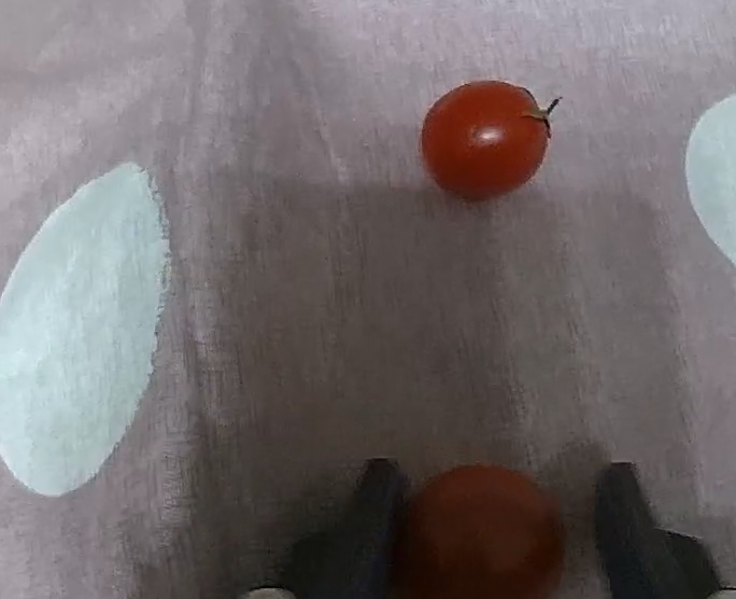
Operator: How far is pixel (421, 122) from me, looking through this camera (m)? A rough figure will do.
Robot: 0.17 meters.
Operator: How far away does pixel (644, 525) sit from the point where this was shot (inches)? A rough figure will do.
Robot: 4 inches.
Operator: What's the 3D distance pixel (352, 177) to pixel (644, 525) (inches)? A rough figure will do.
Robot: 4 inches.
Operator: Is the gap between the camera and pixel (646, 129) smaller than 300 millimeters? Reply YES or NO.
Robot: YES.
